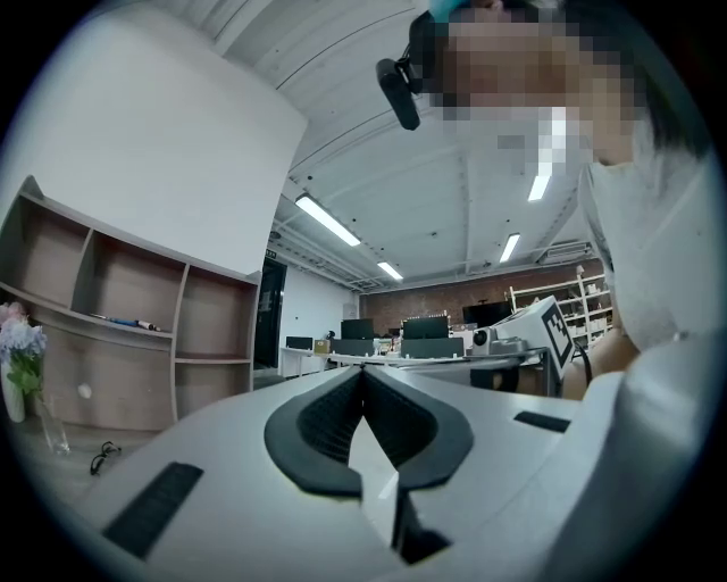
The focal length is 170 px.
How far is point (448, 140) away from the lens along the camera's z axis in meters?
1.357

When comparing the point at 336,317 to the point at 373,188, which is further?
the point at 336,317

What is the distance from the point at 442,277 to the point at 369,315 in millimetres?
2468

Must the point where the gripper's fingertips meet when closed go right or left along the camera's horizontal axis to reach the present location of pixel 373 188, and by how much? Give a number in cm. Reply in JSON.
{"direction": "right", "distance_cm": 14.1}

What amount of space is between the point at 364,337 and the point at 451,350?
4.391 ft

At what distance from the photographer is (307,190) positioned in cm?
209.3

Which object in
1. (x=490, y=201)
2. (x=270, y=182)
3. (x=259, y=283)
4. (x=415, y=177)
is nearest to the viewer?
(x=259, y=283)

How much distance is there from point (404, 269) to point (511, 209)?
2.948 metres

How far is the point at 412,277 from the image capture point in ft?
16.147

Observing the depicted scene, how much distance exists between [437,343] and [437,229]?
2.094m

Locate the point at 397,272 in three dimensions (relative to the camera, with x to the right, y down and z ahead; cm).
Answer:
(89.0, -41.9, 429.4)

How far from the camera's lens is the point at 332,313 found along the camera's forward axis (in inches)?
193.16

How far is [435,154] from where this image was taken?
4.831ft

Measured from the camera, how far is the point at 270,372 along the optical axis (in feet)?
10.353

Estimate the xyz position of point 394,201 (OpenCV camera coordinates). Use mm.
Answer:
(484, -1291, 2355)

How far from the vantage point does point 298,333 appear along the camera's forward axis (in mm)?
3847

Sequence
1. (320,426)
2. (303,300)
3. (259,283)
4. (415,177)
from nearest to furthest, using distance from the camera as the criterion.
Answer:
(320,426) → (259,283) → (415,177) → (303,300)

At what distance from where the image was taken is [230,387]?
0.511 metres

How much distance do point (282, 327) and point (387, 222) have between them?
3.079m

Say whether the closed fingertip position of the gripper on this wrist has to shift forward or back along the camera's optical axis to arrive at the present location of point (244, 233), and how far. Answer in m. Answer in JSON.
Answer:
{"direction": "forward", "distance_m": 0.571}

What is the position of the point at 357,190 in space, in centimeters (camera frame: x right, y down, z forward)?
(-6.6, -133.9, 214.0)

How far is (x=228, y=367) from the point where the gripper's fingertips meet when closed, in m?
0.716

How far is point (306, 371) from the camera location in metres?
3.718

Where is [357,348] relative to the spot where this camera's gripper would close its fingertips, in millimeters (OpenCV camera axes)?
(-85, 898, 2517)

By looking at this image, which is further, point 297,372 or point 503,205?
point 297,372

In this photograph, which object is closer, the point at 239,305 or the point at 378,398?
the point at 378,398

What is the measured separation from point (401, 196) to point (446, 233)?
4.592 feet
